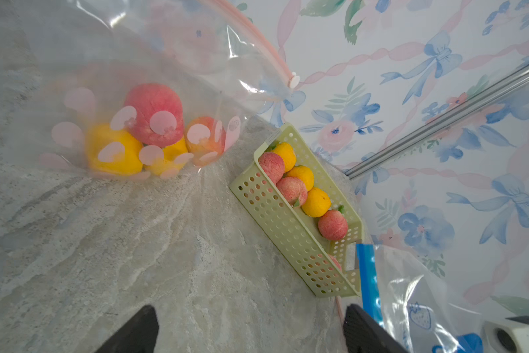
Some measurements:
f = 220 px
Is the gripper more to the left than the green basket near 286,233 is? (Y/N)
Y
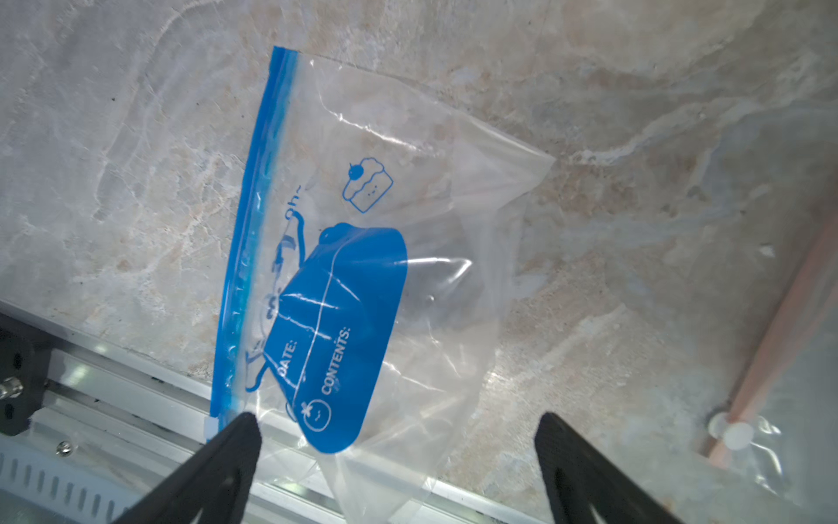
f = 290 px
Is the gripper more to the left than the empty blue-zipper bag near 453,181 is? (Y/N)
Y
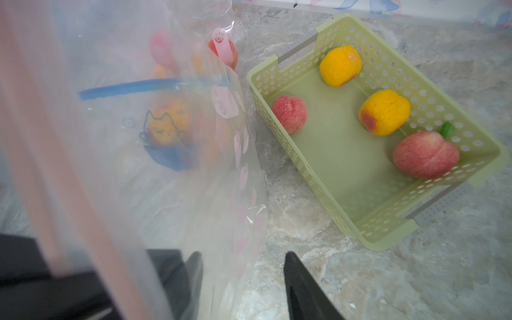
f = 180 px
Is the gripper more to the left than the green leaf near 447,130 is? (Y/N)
Y
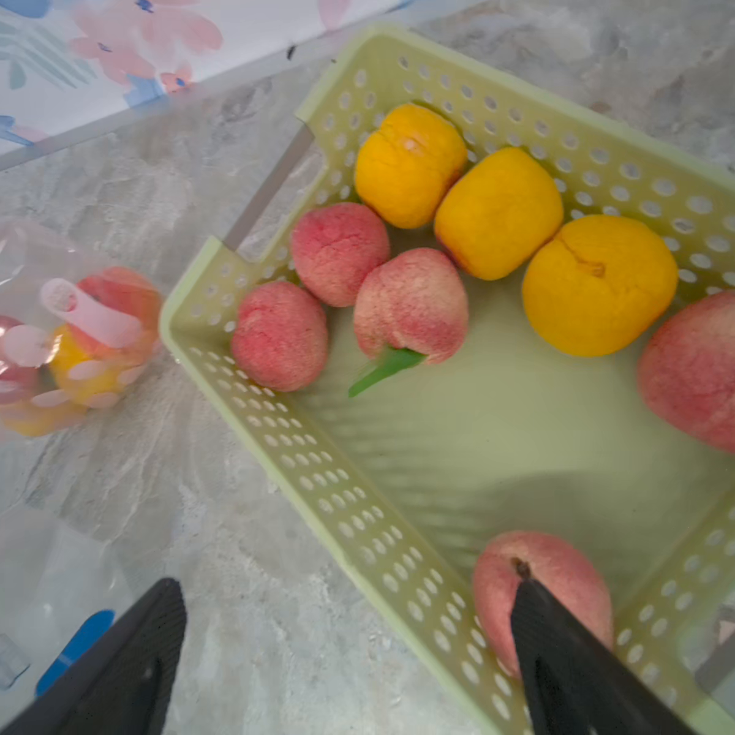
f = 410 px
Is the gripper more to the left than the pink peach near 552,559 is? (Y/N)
Y
